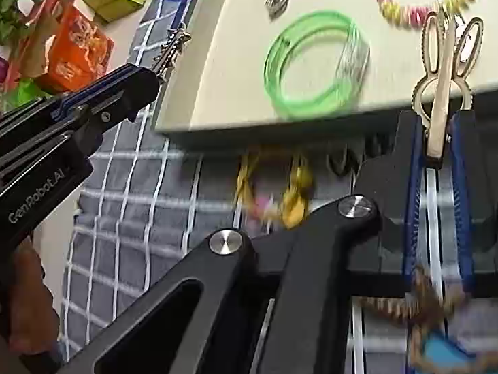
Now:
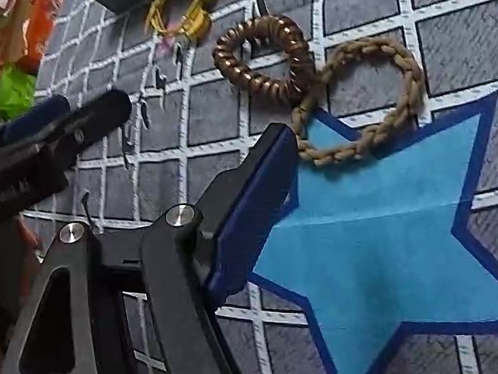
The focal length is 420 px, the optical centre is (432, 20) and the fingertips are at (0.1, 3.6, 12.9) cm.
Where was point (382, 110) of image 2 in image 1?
[495, 336]
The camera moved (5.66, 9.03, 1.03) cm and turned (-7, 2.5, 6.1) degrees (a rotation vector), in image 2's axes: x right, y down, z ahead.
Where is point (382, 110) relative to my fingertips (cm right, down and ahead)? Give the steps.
In image 1: (495, 336)
Lens distortion: too large to triangulate
Depth: about 16.0 cm
Right of the camera = (x - centre x) * depth / focal length = (382 - 432) * 16.0 / 420 = -1.9 cm
Down from the camera = (y - centre y) * depth / focal length = (110 - 20) * 16.0 / 420 = 3.4 cm
Offset = (right, down, depth) - fingertips = (-1.9, 3.4, 16.0) - (0.1, 3.6, 12.9) = (-2.0, -0.2, 3.1) cm
Between the fingers? no
